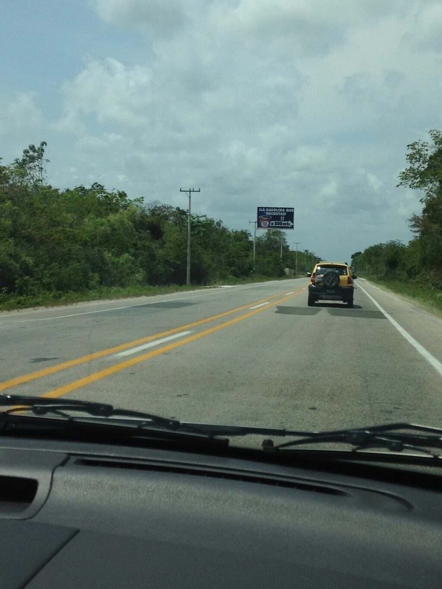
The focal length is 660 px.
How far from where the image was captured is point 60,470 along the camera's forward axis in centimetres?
296

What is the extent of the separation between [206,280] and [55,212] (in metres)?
30.3

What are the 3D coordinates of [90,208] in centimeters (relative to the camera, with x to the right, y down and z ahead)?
(-1153, -767, 5875)

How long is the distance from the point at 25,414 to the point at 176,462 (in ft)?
3.65

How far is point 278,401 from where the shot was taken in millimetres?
7008

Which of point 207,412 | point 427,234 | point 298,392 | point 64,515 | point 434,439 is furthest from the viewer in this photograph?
point 427,234

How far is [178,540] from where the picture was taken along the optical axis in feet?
7.80

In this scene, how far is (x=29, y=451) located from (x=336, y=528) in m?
1.52

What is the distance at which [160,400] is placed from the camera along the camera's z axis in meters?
6.93

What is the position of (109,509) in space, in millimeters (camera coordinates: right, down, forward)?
(-444, 856, 2639)

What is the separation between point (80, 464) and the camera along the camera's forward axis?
306 cm

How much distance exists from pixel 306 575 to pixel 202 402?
15.7 feet

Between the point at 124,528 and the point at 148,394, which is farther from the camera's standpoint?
the point at 148,394

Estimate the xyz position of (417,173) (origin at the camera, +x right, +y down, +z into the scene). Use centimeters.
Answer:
(1326, -816, 4484)

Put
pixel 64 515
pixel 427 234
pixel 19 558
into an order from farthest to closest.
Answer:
pixel 427 234
pixel 64 515
pixel 19 558

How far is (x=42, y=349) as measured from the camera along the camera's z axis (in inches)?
435

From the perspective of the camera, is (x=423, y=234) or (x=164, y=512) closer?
(x=164, y=512)

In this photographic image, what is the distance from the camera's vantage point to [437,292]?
141ft

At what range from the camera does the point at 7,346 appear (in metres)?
11.4

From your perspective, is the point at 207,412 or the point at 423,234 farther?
the point at 423,234

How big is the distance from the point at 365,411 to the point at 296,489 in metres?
4.05

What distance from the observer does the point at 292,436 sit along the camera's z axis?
342cm

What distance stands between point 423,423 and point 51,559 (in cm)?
478
